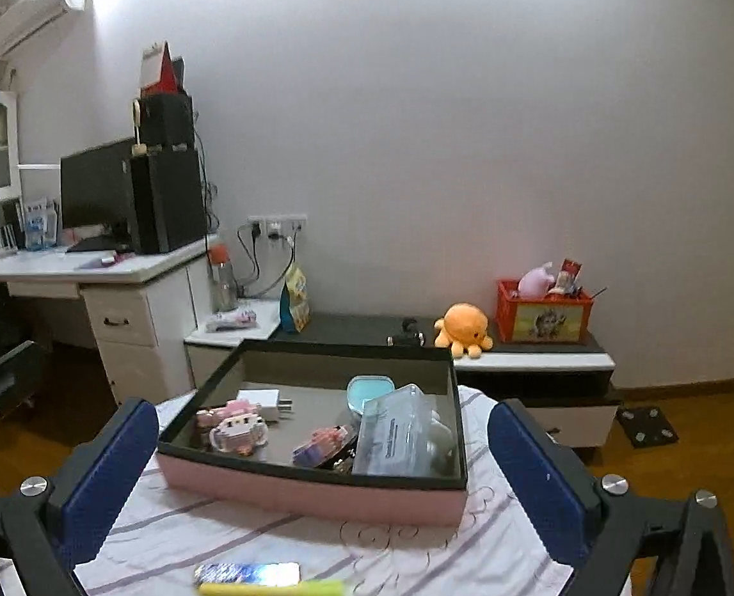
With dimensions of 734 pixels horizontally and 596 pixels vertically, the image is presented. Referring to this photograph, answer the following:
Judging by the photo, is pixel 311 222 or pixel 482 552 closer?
pixel 482 552

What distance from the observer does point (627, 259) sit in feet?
4.38

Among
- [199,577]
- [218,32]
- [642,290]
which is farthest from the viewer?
[642,290]

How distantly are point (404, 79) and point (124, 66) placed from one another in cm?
127.1

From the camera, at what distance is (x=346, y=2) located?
3.815 ft

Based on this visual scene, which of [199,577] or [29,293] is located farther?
[29,293]

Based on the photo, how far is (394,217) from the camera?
141.5cm

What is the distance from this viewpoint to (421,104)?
127.0 cm

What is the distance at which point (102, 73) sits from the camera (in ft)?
4.41

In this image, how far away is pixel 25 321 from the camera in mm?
1427

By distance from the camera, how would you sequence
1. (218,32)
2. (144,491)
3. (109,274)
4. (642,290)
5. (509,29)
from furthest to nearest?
1. (642,290)
2. (218,32)
3. (509,29)
4. (109,274)
5. (144,491)

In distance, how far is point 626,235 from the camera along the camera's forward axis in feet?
4.29

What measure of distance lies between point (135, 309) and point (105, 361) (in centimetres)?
30.5

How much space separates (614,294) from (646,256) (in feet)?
0.71

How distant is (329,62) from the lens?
1252 mm

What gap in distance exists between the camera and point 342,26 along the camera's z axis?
1.20 m

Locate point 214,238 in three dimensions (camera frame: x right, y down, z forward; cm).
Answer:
(-60.4, -23.9, 147.3)

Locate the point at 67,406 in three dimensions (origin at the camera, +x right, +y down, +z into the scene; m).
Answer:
(-1.425, 0.542, 1.449)

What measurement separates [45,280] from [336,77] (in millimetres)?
1315

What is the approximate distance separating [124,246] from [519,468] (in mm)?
1596

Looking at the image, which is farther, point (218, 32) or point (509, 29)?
point (218, 32)

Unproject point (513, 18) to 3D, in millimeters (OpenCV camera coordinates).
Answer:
(573, -1009, 1106)

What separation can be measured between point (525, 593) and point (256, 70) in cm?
162.2
